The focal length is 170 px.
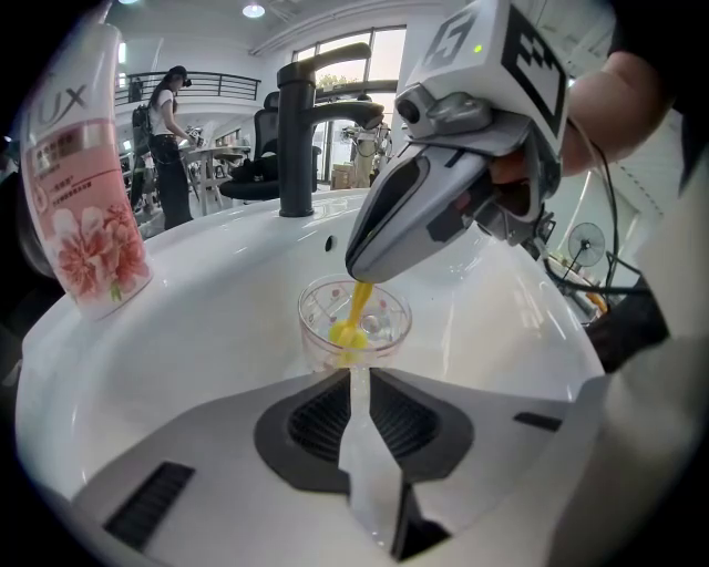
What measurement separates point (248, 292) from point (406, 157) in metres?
0.154

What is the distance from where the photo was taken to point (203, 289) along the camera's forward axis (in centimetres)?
8.5

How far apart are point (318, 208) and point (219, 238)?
0.141m

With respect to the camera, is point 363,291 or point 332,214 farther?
point 332,214

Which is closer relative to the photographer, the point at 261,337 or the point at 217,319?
the point at 217,319

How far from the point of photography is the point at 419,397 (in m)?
0.062

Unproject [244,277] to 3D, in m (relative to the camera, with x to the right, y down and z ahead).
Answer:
(-0.083, -0.004, 0.110)

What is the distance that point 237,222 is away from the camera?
157 mm

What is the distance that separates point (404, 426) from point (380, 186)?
15.5 cm

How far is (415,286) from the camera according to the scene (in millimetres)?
288

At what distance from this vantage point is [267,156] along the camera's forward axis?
2.686 feet

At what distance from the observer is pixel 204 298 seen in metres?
0.085

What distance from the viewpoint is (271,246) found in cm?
13.4

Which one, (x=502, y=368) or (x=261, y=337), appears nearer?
(x=261, y=337)

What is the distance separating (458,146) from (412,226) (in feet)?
0.167

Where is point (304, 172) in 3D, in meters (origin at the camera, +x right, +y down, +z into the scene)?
(-0.060, -0.128, 0.165)

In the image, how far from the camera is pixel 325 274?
199 mm

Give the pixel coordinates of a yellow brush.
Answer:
[346, 327]
